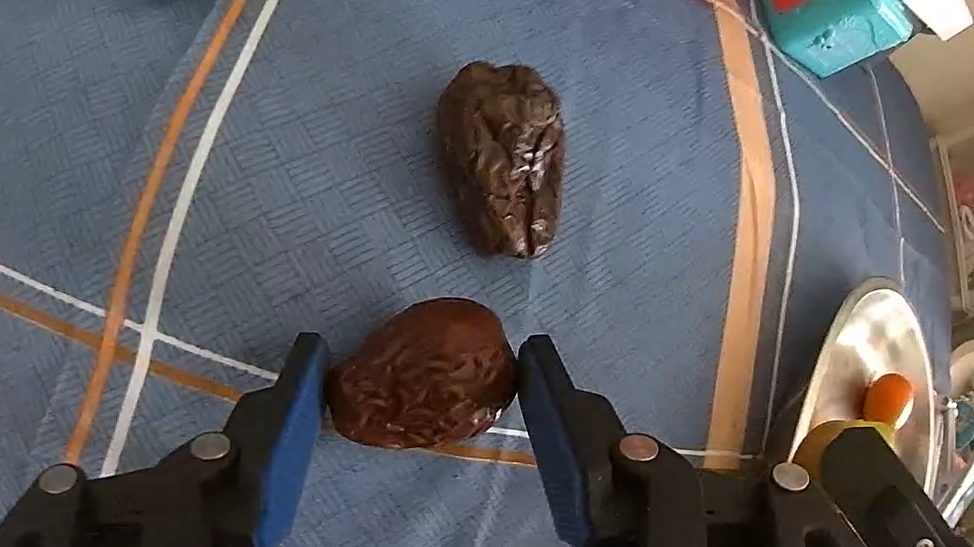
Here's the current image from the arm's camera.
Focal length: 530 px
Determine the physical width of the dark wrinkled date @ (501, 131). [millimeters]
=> 34 millimetres
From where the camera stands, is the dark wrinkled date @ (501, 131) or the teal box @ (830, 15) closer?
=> the dark wrinkled date
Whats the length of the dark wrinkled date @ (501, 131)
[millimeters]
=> 51 millimetres
